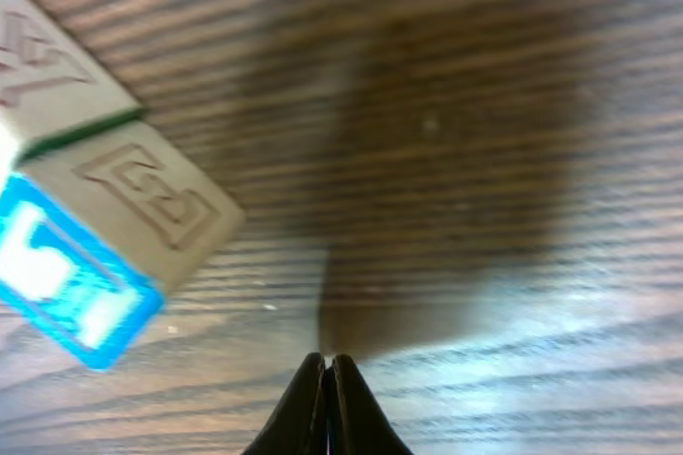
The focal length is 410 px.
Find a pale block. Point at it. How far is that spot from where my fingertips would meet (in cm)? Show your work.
Where the fingertips would meet: at (325, 376), depth ≈ 9.5 cm
Pale block: at (115, 215), depth ≈ 6.8 cm
Forward = object depth − fingertip depth = 6.8 − 9.5 = -2.7 cm
Right of the fingertips ≈ -3.5 cm
Down from the fingertips ≈ -3.7 cm
Distance = √(forward² + right² + down²) = √((-2.7)² + (-3.5)² + (-3.7)²) = 5.8 cm
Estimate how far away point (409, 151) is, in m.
0.074
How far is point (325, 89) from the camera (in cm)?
7.3
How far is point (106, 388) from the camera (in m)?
0.135
